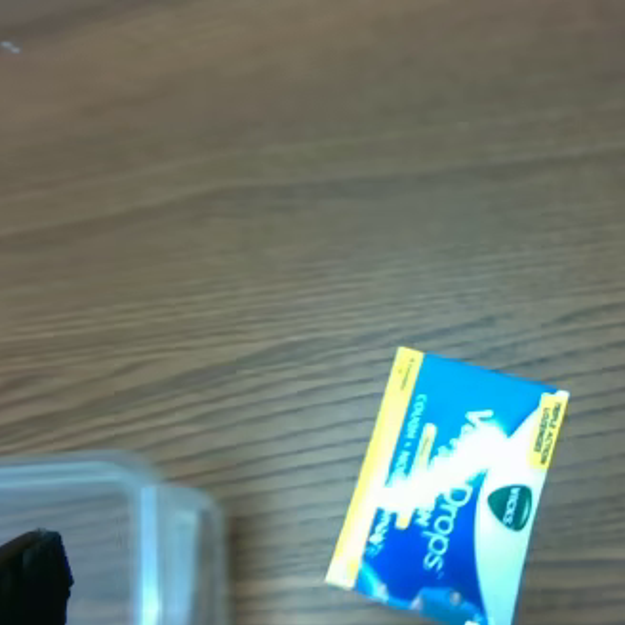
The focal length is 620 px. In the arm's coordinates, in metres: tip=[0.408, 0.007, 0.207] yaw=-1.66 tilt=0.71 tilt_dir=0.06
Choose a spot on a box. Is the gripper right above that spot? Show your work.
Box: at (437, 530)
Where the gripper would land: (408, 532)
Error right in the picture ≈ 0.013 m
Error up in the picture ≈ 0.001 m
Picture right, in the arm's axes = (cos(yaw), sin(yaw)) = (cos(-1.66), sin(-1.66)) = (-0.089, -0.996)
Picture up, in the arm's axes = (-sin(yaw), cos(yaw)) = (0.996, -0.089)
Move = error right × picture right + error up × picture up = 0.013 × (-0.089, -0.996) + 0.001 × (0.996, -0.089) = (0.000, -0.013) m
Goal = tip + move = (0.408, 0.007) + (0.000, -0.013) = (0.408, -0.006) m
Length of the move = √(0.000² + (-0.013)²) = 0.013 m
Lined up (within 0.02 m)? 0.013 < 0.02, so yes
